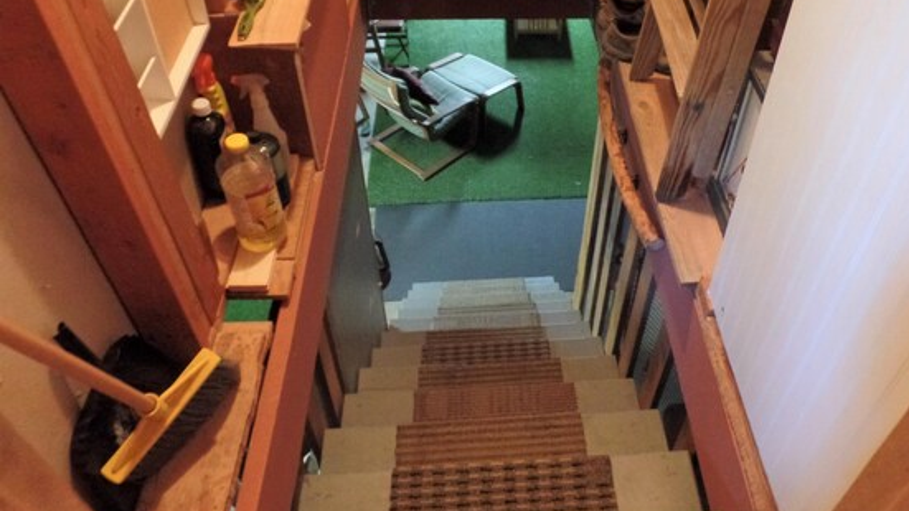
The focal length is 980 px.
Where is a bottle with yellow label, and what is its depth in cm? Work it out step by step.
Position in the image: (251, 195)
Edge pixels: (233, 134), (268, 249)
Span in the image = √((268 - 233)² + (249 - 134)²) = 120 px
Physical span ≈ 23.4 cm
Depth = focal length · physical span / span in the image = 980 · 23.4 / 120 = 191.1 cm
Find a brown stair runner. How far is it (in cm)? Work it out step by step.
Position in the image: (502, 493)
Edge pixels: (390, 501), (614, 487)
Span in the image = √((614 - 390)² + (501 - 487)²) = 224 px
Physical span ≈ 48.5 cm
Depth = focal length · physical span / span in the image = 980 · 48.5 / 224 = 212.2 cm
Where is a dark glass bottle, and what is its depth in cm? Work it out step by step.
Position in the image: (205, 147)
Edge pixels: (202, 98), (210, 201)
Span in the image = √((210 - 202)² + (201 - 98)²) = 103 px
Physical span ≈ 20.5 cm
Depth = focal length · physical span / span in the image = 980 · 20.5 / 103 = 195.0 cm
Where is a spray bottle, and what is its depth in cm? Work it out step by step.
Position in the image: (264, 117)
Edge pixels: (246, 75), (287, 175)
Span in the image = √((287 - 246)² + (175 - 75)²) = 108 px
Physical span ≈ 22.3 cm
Depth = focal length · physical span / span in the image = 980 · 22.3 / 108 = 202.4 cm
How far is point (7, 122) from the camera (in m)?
1.378
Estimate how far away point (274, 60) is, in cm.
197.1
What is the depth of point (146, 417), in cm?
155.6
